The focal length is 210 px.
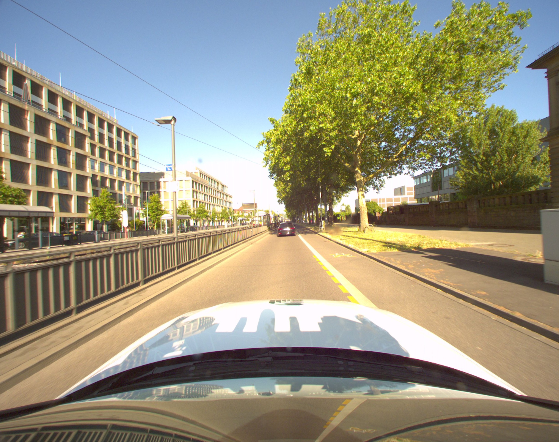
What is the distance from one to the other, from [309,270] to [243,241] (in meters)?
8.93

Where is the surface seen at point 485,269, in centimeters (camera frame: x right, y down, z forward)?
(513, 125, 531)

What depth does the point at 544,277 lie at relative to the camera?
13.7 feet

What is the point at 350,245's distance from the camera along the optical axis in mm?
11140

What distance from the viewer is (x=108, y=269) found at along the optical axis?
378 cm

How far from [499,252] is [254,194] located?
18.4m

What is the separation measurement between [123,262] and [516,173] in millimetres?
37907

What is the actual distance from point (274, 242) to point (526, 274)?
12.5 m

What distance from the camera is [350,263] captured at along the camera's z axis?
291 inches

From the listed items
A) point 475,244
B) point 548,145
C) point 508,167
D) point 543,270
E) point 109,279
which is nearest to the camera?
point 109,279

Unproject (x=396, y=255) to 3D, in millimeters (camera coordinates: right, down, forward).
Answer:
(4231, 1322, 7792)

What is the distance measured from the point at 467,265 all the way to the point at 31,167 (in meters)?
48.2

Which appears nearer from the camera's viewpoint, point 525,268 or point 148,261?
point 148,261

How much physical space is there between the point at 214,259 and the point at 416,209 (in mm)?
24859

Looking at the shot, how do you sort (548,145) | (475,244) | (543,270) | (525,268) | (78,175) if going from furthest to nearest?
(78,175) > (548,145) > (475,244) > (525,268) > (543,270)

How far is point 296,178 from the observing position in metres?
22.6

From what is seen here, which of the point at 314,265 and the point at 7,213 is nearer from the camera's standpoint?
the point at 314,265

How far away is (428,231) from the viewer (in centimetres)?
1644

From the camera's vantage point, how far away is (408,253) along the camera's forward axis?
8.06 m

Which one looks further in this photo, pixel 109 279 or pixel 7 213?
pixel 7 213

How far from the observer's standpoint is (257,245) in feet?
46.6

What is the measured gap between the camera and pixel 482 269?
5.37 metres

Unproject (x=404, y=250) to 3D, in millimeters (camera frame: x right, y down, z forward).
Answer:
(5152, 1285, 8918)
